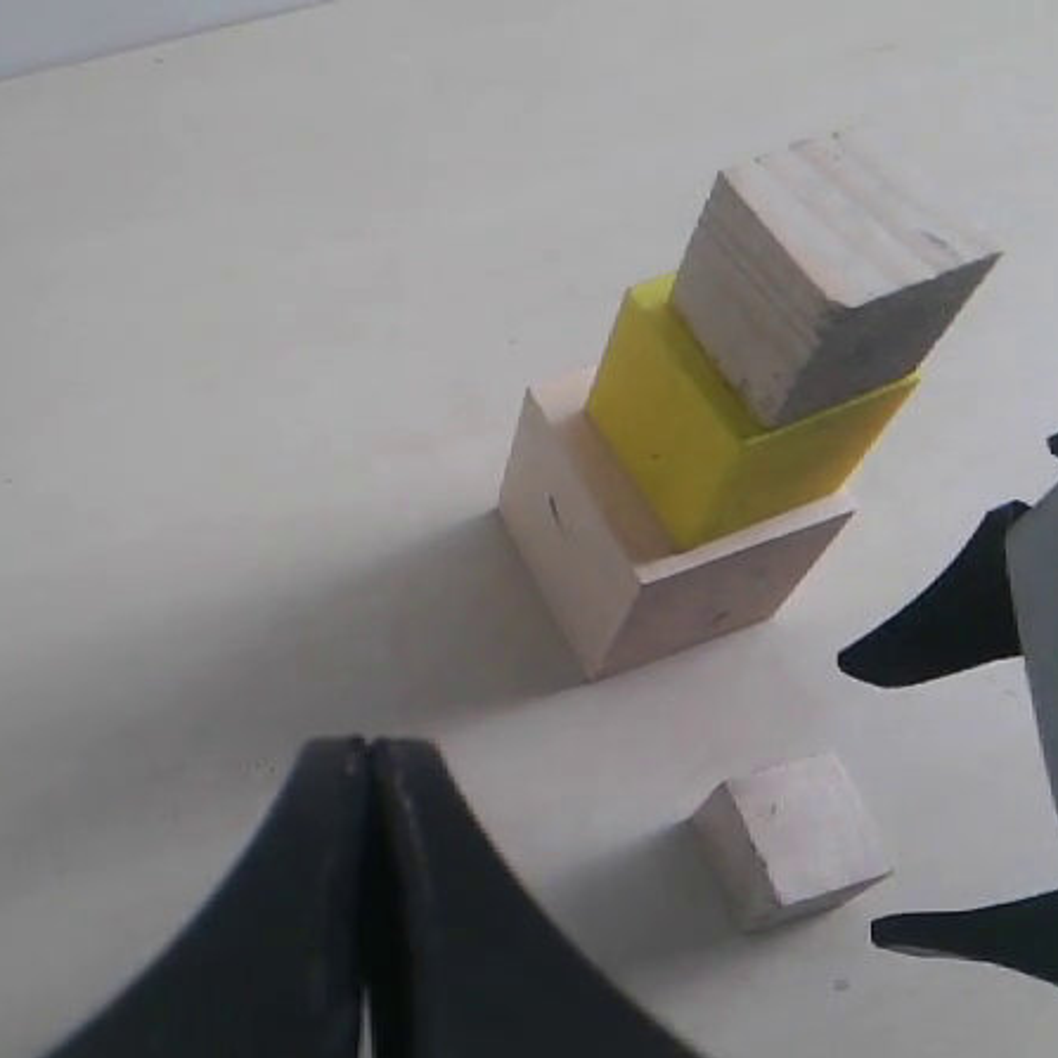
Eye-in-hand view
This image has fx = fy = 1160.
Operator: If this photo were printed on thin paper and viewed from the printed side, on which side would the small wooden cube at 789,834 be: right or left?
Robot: Right.
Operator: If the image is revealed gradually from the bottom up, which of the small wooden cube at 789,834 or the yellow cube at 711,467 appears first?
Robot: The small wooden cube.
